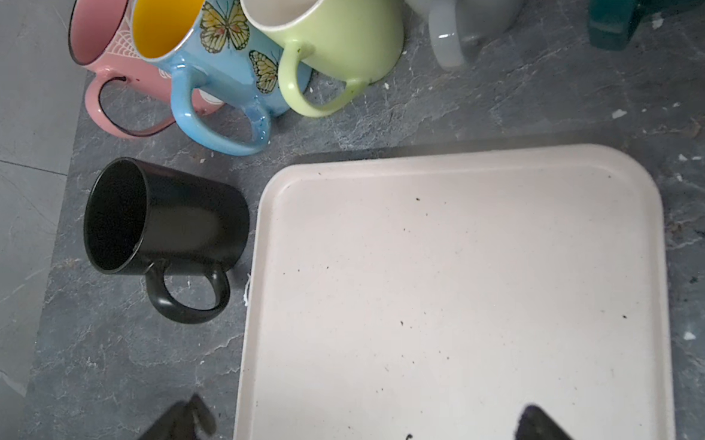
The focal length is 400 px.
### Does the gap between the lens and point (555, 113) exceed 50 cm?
No.

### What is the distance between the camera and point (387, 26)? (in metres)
Its depth is about 0.262 m.

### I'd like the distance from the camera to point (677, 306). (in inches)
8.0 in.

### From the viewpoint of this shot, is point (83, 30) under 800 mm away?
Yes.

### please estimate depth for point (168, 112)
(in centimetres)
About 44.2 cm from the camera.

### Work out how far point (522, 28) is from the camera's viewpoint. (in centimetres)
Approximately 25.8 cm.

